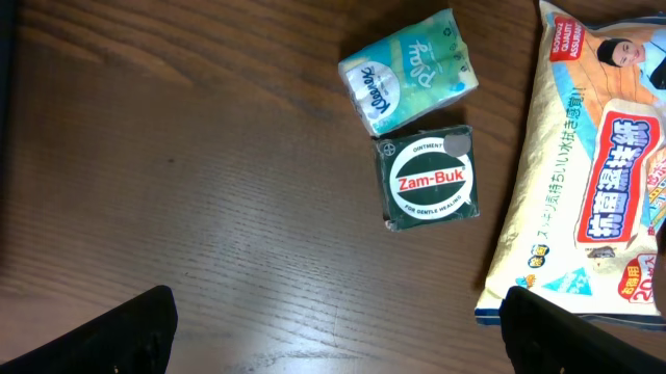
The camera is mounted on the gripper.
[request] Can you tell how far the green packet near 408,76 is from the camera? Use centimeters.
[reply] It's about 20.3 cm away.
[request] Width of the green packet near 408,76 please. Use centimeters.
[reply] It measures about 5.0 cm.
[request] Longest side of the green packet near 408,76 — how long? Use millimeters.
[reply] Roughly 76 mm.
